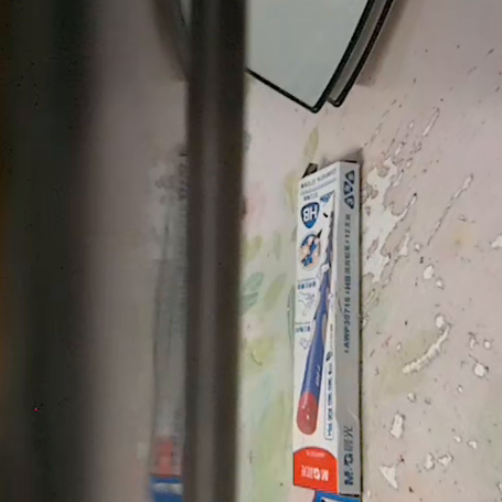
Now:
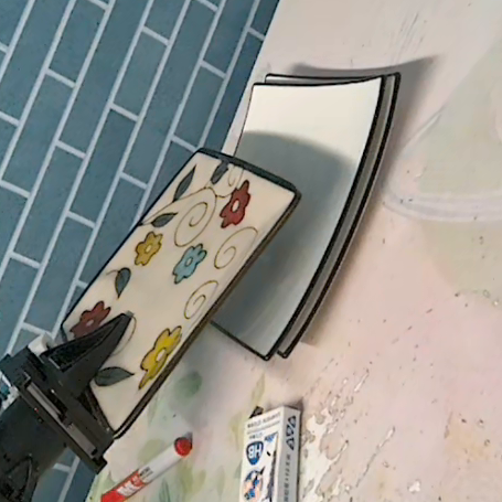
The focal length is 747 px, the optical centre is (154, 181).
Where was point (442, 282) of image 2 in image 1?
out of view
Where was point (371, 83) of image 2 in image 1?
out of view
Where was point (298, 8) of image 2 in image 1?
out of view
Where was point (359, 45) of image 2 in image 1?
out of view
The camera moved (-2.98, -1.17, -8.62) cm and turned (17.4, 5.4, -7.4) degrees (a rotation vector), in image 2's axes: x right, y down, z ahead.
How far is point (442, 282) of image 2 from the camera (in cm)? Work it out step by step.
Match in image 1: out of view, so can't triangulate
Estimated depth ≈ 47.0 cm
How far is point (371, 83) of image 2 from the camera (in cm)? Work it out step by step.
Match in image 1: out of view, so can't triangulate
Estimated depth ≈ 56.7 cm
